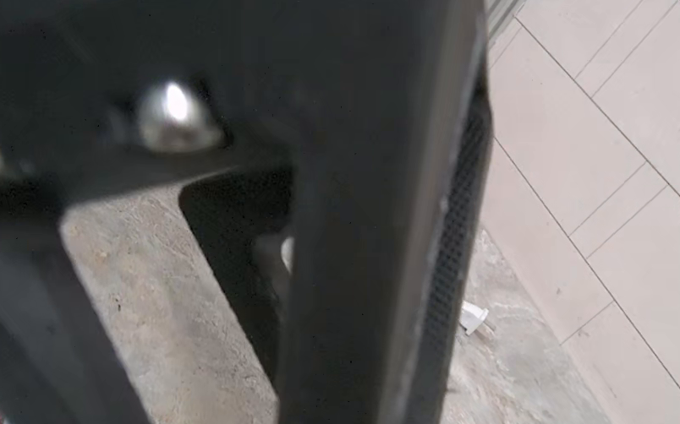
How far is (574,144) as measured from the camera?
746mm

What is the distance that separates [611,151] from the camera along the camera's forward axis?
27.85 inches

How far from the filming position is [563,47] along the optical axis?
78.6 centimetres

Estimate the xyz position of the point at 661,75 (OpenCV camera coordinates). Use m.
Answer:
(0.375, -0.143, 0.678)

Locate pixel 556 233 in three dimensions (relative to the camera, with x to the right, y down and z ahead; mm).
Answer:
(283, 32, 742)

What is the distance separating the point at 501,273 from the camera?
2.320 ft

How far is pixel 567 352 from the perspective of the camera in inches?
27.50

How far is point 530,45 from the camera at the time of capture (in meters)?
0.824

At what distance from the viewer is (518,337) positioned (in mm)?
623

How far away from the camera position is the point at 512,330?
62.2cm

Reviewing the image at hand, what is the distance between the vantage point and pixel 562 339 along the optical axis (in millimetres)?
707

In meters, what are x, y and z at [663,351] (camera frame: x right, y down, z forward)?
(0.361, 0.149, 0.615)
